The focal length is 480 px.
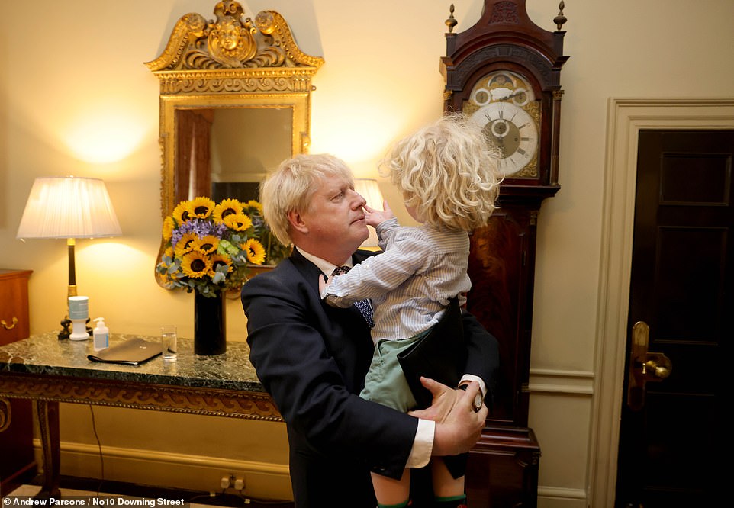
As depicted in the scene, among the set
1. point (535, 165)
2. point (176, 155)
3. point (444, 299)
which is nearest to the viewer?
point (444, 299)

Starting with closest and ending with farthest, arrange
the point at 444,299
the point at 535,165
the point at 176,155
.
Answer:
the point at 444,299 < the point at 535,165 < the point at 176,155

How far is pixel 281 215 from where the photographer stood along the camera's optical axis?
51.0 inches

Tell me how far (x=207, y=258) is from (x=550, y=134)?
5.07ft

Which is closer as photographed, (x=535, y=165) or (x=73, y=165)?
(x=535, y=165)

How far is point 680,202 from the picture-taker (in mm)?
2264

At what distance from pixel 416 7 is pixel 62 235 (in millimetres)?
2039

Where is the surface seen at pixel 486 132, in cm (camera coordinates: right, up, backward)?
(50, 51, -202)

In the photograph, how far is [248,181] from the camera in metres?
2.49

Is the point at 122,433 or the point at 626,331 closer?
the point at 626,331

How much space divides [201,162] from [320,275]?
1585 millimetres

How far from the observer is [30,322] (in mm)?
2832

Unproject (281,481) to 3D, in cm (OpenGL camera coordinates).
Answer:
(-47, -124, -260)

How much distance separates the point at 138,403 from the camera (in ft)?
6.84

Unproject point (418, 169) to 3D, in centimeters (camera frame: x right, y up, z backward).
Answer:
(12, 20, -115)

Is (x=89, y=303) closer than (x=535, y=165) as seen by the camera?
No

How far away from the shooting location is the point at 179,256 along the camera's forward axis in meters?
2.08

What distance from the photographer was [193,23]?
95.7 inches

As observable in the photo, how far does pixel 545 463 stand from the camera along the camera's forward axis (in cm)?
242

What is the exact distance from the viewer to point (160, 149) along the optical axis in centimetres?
259

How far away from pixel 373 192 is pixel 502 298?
2.40ft

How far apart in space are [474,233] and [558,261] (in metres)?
0.56

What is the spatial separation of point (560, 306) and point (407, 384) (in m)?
1.52
